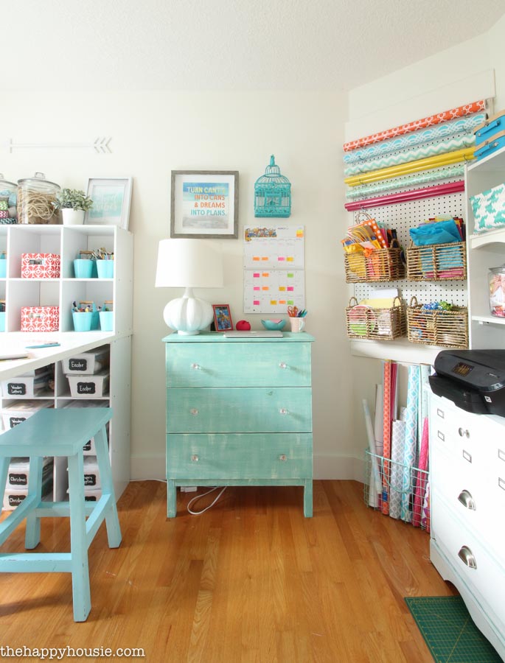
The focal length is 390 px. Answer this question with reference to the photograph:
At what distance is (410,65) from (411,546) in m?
2.59

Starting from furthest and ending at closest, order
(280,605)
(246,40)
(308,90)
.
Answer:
(308,90), (246,40), (280,605)

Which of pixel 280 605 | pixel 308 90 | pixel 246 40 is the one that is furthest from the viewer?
pixel 308 90

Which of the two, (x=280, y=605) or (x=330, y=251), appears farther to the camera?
(x=330, y=251)

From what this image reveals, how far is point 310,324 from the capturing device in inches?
101

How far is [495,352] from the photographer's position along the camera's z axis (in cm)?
156

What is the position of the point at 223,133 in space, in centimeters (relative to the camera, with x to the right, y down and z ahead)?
(-19, -129, 254)

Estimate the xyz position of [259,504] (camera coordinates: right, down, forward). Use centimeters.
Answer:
(4, 100, 224)

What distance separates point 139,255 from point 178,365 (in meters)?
0.90

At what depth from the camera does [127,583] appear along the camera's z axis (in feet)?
5.18

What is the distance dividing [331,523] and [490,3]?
2.63 meters

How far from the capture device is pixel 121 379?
92.8 inches

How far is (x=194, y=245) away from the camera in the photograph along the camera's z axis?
2.14 m

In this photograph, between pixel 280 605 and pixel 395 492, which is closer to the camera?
pixel 280 605

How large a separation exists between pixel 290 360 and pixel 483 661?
132cm

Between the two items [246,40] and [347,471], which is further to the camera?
[347,471]

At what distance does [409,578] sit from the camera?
1.60 meters

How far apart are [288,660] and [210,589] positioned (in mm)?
420

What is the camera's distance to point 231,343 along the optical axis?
2.06 metres

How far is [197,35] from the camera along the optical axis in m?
2.02

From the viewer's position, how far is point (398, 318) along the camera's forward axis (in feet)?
7.24

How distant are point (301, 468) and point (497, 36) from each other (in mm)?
2391

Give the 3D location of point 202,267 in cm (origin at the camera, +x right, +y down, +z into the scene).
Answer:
(-27, -35, 213)
